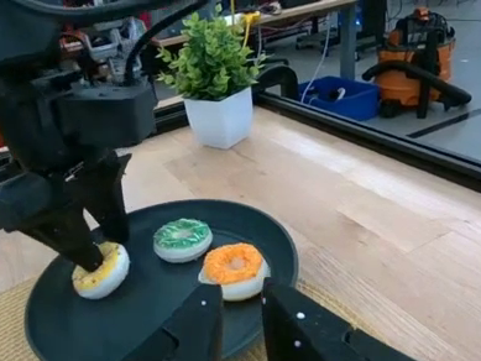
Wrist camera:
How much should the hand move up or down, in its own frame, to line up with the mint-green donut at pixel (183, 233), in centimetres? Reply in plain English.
Shift 6.7 cm down.
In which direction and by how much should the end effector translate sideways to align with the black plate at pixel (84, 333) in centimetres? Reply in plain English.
That's 9.2 cm left.
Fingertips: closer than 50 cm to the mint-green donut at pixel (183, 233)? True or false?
True.
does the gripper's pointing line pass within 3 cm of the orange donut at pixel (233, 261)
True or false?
False.
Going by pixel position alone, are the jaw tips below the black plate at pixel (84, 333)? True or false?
False.
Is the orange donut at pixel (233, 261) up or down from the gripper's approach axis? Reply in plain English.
It's down.
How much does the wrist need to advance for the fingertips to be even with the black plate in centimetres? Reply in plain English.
13.5 cm more.
